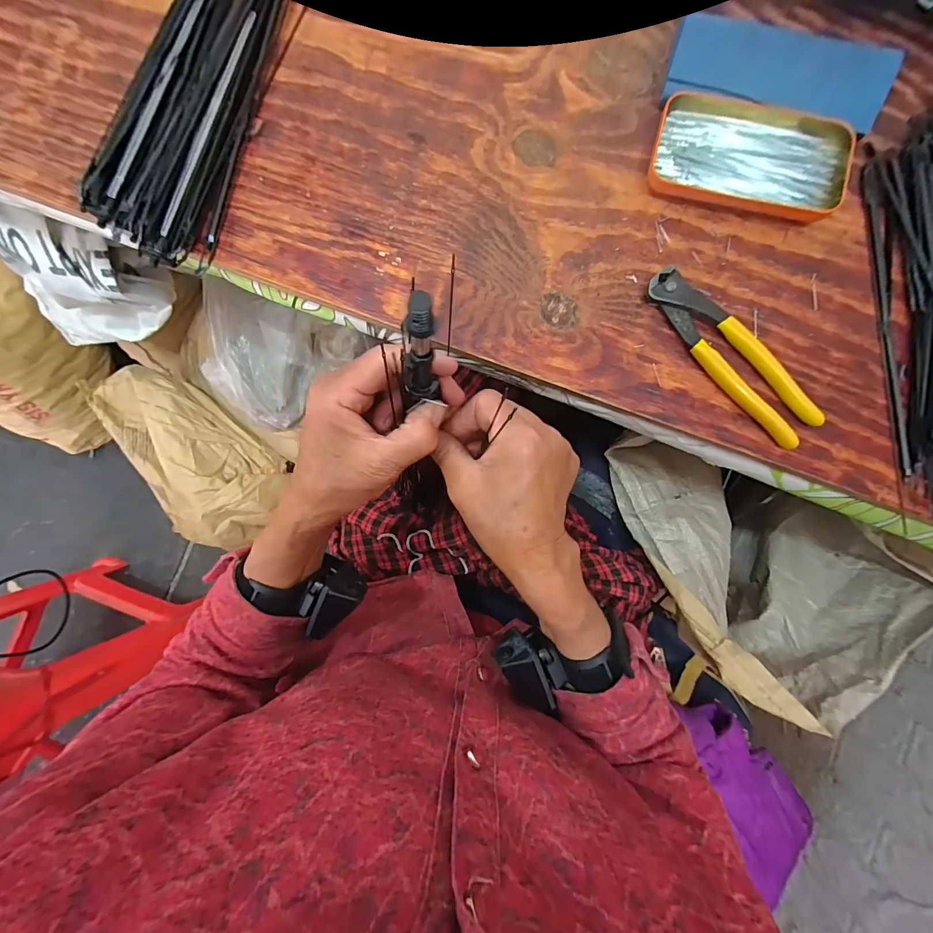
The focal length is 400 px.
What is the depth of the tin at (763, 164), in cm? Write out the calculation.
Edges: (655, 138), (849, 177)
Physical span across the view ≈ 15.5 cm
Apparent span = √((849 − 655)² + (177 − 138)²) = 198 px
Distance from the camera = focal length × physical span / apparent span = 400 × 15.5 / 198 = 31.3 cm
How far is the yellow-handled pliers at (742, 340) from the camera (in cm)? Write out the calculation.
Edges: (648, 282), (799, 443)
Physical span across the view ≈ 17.1 cm
Apparent span = √((799 − 648)² + (443 − 282)²) = 221 px
Distance from the camera = focal length × physical span / apparent span = 400 × 17.1 / 221 = 31.0 cm
